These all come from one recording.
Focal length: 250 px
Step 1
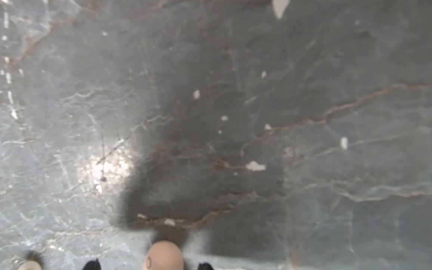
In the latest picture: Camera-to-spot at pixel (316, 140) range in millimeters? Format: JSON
{"answer_mm": 91}
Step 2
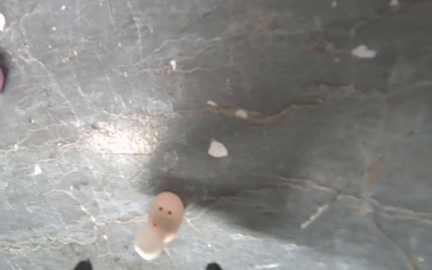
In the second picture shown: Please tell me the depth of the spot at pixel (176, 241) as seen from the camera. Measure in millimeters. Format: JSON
{"answer_mm": 126}
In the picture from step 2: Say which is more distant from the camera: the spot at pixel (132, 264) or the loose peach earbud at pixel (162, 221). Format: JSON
{"answer": "spot at pixel (132, 264)"}
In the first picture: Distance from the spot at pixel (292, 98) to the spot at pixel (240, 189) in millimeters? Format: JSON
{"answer_mm": 34}
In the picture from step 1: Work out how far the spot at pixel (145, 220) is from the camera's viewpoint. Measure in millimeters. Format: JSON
{"answer_mm": 102}
